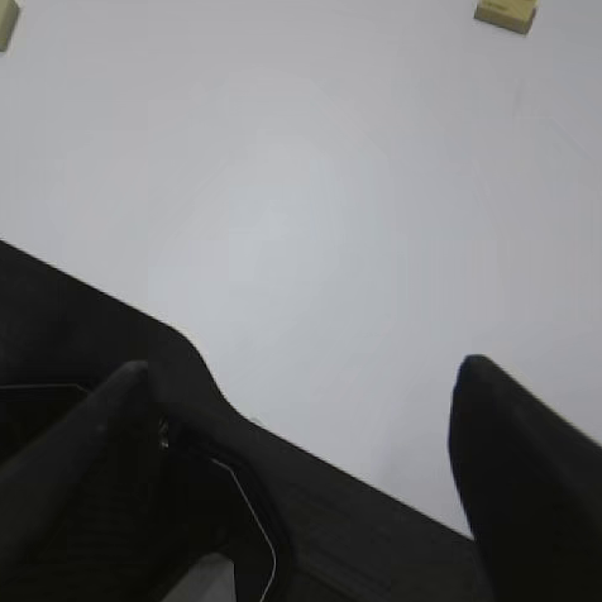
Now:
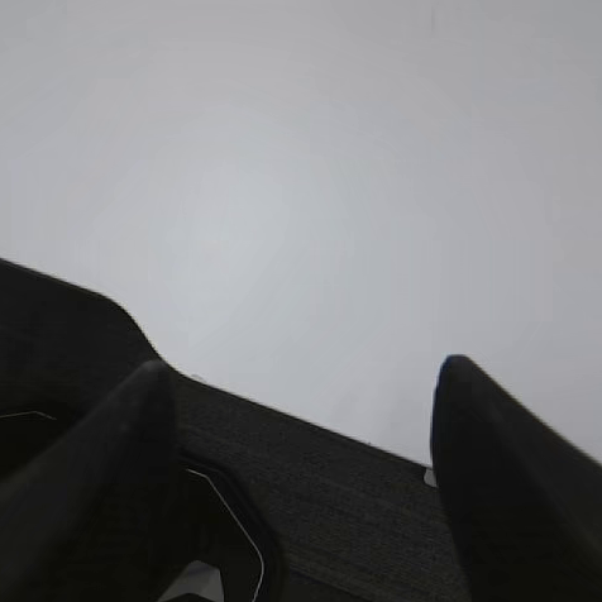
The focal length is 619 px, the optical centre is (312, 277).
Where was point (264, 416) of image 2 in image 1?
hidden
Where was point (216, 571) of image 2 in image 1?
[231, 563]
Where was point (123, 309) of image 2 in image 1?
[192, 346]
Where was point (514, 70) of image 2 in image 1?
[597, 152]
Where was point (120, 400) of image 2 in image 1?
on the gripper
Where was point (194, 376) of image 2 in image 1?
[253, 419]
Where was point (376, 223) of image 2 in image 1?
[442, 292]
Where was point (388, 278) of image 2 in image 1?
[449, 349]
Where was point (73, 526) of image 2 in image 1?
on the gripper
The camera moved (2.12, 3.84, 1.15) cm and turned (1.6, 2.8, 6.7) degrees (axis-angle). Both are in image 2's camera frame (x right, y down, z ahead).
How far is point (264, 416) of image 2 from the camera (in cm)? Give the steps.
Same point in image 1: hidden, so can't triangulate
Estimated depth ~ 99.0 cm
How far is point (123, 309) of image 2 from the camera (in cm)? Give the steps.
Same point in image 1: (192, 346)
Lens distortion: small
Corrected for the turn = (192, 346) rotated by (-1.6, -2.8, -6.7) degrees = (170, 380)
Shift in y = 380 - 309 = 71 px
Pixels from centre = 380 - 277 = 103 px
Depth = (focal length * move down - pixels from centre * move ahead) / shift = (619 * 3.84 - 103 * 1.15) / 71 = (2376.96 - 118.45) / 71 = 2258.51 / 71 = 31.8 cm
